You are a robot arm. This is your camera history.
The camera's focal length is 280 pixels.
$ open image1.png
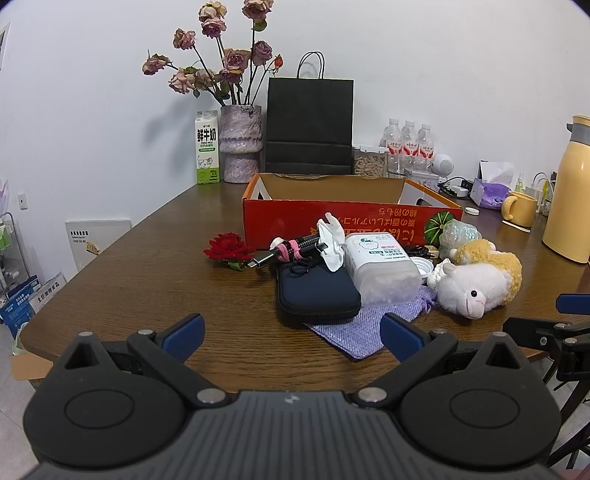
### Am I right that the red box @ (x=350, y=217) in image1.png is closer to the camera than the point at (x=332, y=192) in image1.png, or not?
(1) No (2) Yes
(2) Yes

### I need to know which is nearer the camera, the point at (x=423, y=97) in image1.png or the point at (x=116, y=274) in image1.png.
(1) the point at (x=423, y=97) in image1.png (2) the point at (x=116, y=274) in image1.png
(2) the point at (x=116, y=274) in image1.png

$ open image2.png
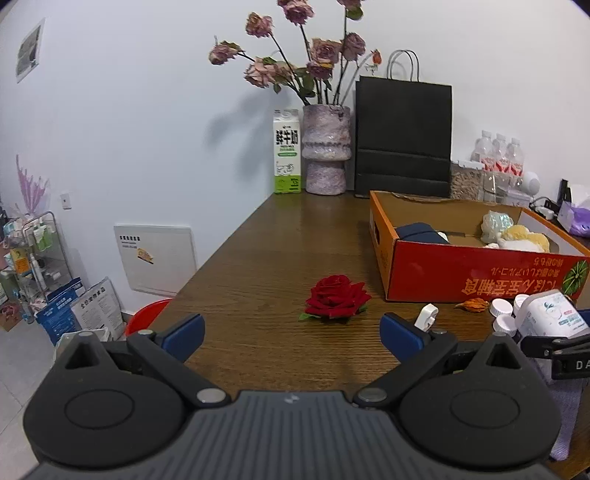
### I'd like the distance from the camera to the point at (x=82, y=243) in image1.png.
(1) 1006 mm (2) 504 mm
(1) 1006 mm

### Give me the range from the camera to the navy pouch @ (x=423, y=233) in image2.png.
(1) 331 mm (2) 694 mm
(1) 331 mm

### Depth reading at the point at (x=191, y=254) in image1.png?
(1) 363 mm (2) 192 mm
(1) 363 mm

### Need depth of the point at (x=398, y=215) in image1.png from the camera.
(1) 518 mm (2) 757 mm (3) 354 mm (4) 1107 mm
(3) 354 mm

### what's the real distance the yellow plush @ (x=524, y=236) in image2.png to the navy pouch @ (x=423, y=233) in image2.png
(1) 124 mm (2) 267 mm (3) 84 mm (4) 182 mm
(4) 182 mm

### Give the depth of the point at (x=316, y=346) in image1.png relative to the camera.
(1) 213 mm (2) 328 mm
(1) 213 mm

